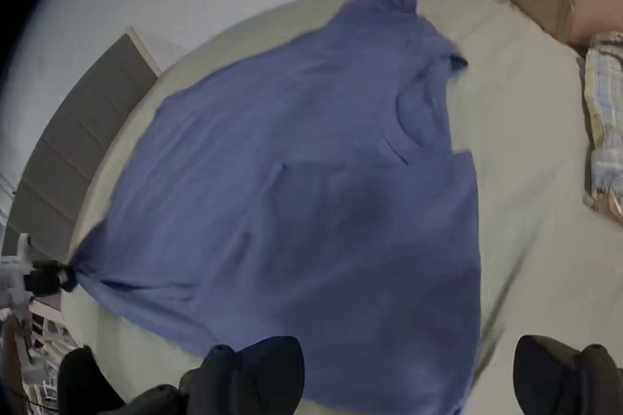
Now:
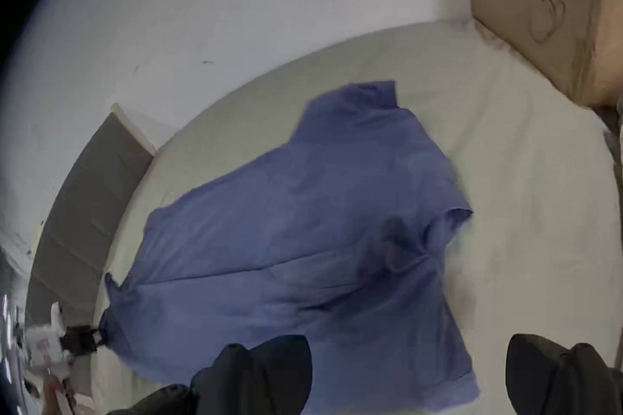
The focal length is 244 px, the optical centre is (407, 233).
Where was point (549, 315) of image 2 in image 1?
[526, 121]
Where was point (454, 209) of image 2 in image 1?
[456, 58]
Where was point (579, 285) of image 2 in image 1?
[548, 113]
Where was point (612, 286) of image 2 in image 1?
[575, 122]
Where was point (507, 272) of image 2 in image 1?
[493, 95]
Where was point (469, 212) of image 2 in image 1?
[466, 65]
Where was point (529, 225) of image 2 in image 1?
[510, 78]
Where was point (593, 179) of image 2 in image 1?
[561, 72]
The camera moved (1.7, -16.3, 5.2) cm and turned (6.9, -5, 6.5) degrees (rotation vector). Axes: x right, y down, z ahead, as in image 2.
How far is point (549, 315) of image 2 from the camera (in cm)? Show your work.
Same point in image 1: (526, 121)
Lens distortion: too large to triangulate
Estimated depth ≈ 16.0 cm
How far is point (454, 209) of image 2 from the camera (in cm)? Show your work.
Same point in image 1: (456, 58)
Lens distortion: too large to triangulate
Estimated depth ≈ 20.6 cm
